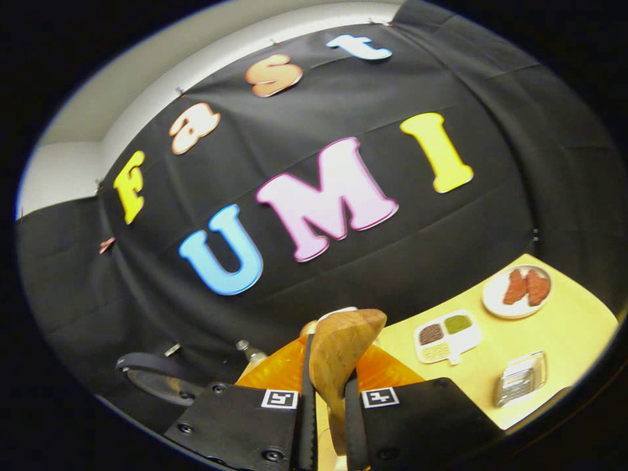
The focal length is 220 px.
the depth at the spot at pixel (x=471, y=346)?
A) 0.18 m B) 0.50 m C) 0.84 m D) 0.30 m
D
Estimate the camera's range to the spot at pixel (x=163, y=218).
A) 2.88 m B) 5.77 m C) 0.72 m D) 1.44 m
C
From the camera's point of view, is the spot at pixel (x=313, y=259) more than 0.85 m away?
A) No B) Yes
A
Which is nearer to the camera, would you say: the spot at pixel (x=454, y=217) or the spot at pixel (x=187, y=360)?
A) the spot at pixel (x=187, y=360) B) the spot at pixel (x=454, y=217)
B
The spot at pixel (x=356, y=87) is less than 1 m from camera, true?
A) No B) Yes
B
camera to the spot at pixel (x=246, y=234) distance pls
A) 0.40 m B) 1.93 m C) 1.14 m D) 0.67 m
D
